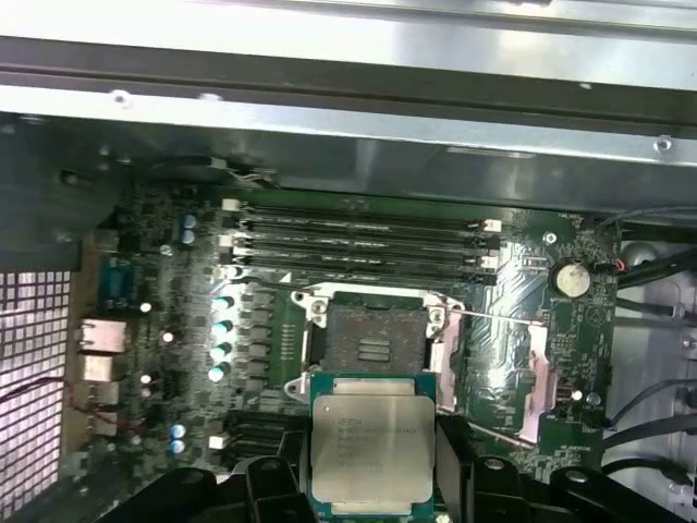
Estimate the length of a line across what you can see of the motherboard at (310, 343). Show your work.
Real size ~ 30.8 cm
Edge pixels: (83, 331), (609, 360)
Size in pixels = sqrt((609 - 83)**2 + (360 - 331)**2) = 527 px
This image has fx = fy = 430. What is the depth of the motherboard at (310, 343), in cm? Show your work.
Distance = focal length * real size / size in pixels = 430 * 30.8 / 527 = 25.1 cm
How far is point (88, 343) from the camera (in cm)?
23.4
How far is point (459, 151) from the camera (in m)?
0.158
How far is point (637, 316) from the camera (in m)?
0.277
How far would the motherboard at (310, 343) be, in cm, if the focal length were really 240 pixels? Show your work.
Distance = focal length * real size / size in pixels = 240 * 30.8 / 527 = 14.0 cm
